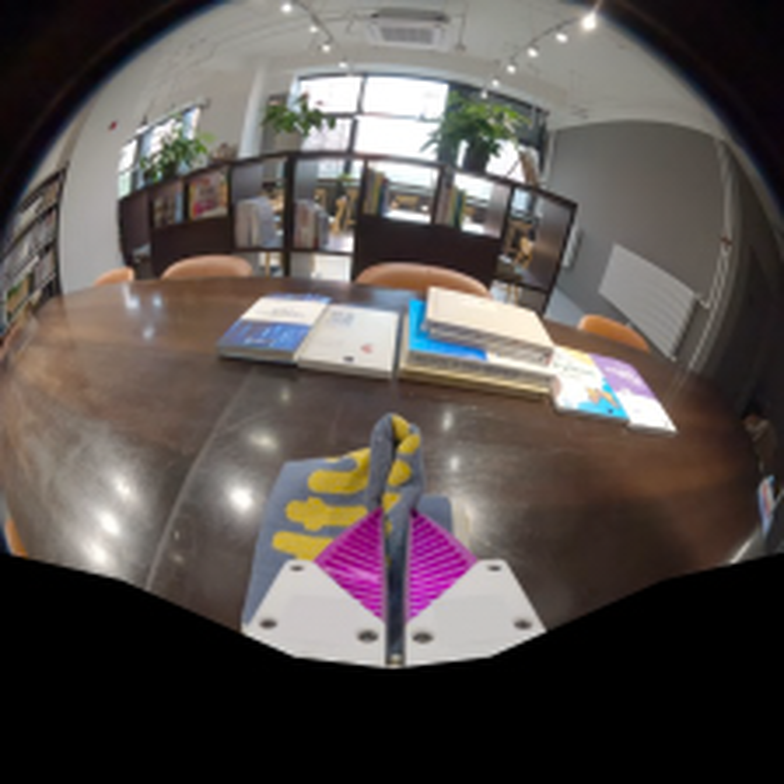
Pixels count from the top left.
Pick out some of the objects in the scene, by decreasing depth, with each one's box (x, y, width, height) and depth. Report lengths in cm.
1. dark wooden bookshelf: [119, 150, 459, 151], 120.1 cm
2. orange chair: [578, 315, 73, 39], 84.8 cm
3. orange chair: [357, 262, 133, 36], 84.3 cm
4. orange chair: [161, 256, 91, 24], 79.4 cm
5. book: [298, 304, 101, 74], 51.9 cm
6. book: [553, 346, 73, 78], 51.5 cm
7. book: [217, 294, 112, 70], 50.5 cm
8. book: [427, 287, 126, 77], 49.4 cm
9. book: [592, 354, 84, 80], 49.3 cm
10. book: [399, 318, 151, 81], 47.1 cm
11. book: [406, 301, 147, 84], 46.3 cm

